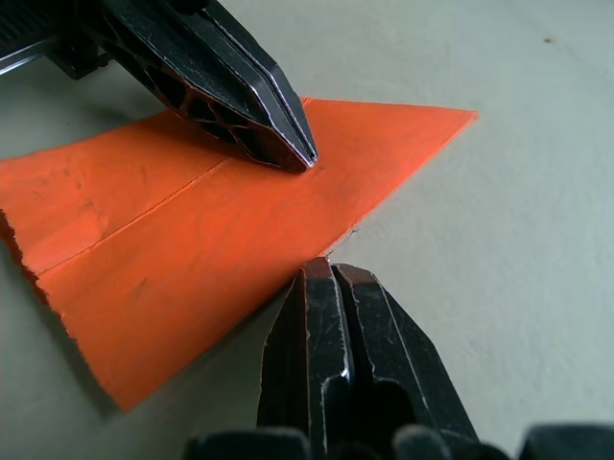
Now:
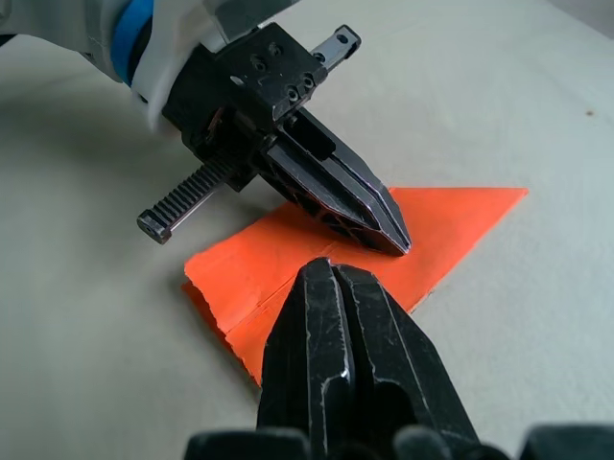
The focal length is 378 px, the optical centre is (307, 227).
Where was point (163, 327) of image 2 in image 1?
out of view
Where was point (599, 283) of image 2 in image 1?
[557, 225]
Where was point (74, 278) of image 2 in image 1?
out of view
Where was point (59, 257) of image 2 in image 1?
out of view
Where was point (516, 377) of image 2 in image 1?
[460, 339]
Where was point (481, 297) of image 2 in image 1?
[419, 239]
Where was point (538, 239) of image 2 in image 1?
[490, 171]
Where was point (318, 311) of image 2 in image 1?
on the gripper
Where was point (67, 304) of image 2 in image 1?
out of view
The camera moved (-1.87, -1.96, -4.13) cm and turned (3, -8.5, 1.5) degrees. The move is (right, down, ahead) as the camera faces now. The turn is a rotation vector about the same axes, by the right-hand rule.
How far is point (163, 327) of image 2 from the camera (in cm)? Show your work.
Match in image 1: out of view, so can't triangulate
Depth: about 15.1 cm
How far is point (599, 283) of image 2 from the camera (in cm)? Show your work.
Match in image 1: (557, 225)
Lens distortion: small
With the camera's turn undone = (557, 225) rotated by (-3, 8.5, -1.5) degrees = (647, 238)
Disparity in x = 647 - 599 = 48 px
Pixels from centre = 647 - 307 = 340 px
Depth = (focal length * move right - pixels from centre * move ahead) / disparity = (378 * (-1.87) - 340 * (-4.13)) / 48 = (-706.86 - (-1404.2)) / 48 = 697.34 / 48 = 14.5 cm
